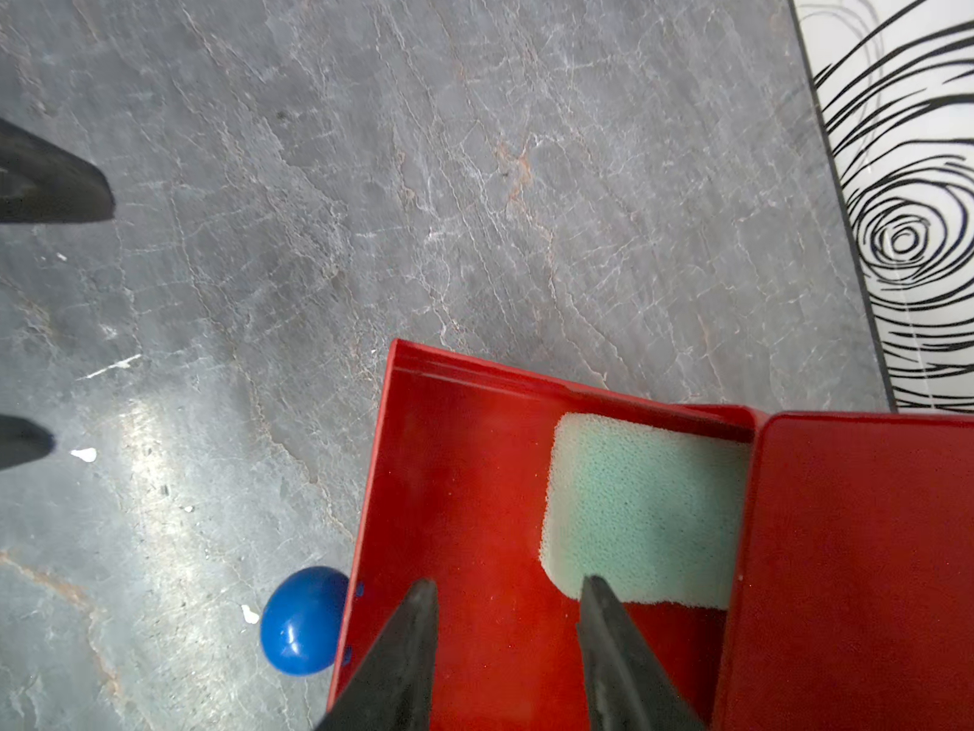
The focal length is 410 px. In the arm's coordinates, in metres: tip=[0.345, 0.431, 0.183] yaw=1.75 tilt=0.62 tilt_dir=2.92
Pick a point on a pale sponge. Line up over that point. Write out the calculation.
Pale sponge: pixel (644, 508)
Where the gripper would land: (437, 477)
Error right in the image ≈ 0.077 m
Error up in the image ≈ 0.001 m
Image right, in the arm's axes = (cos(yaw), sin(yaw)) = (cos(1.75), sin(1.75)) = (-0.178, 0.984)
Image up, in the arm's axes = (-sin(yaw), cos(yaw)) = (-0.984, -0.178)
Move = error right × image right + error up × image up = 0.077 × (-0.178, 0.984) + 0.001 × (-0.984, -0.178) = (-0.015, 0.076) m
Target = tip + move = (0.345, 0.431) + (-0.015, 0.076) = (0.330, 0.507) m
Distance to move = √((-0.015)² + 0.076²) = 0.077 m
Lined up already (within 0.02 m)? 0.077 ≥ 0.02, so no
